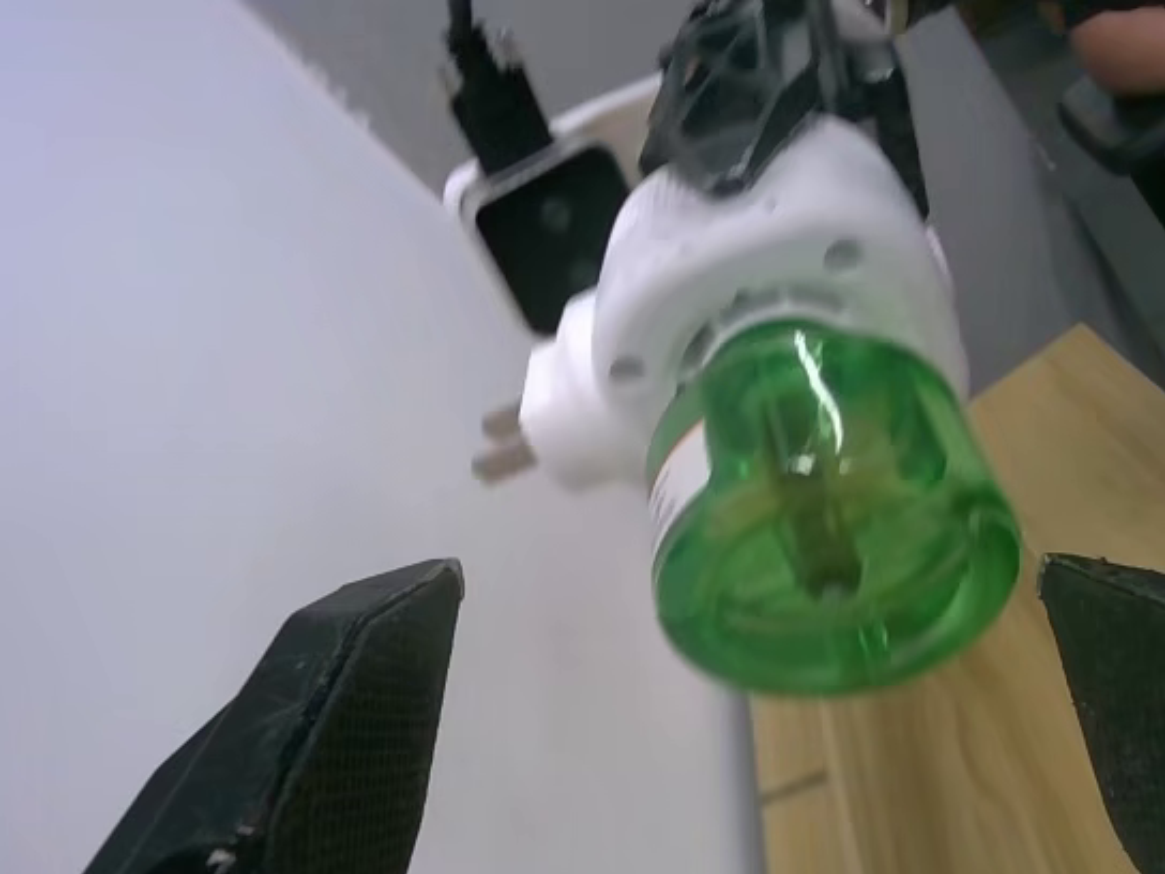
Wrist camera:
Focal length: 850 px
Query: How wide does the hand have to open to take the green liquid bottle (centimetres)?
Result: 4.3 cm
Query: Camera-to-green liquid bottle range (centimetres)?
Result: 10.3 cm
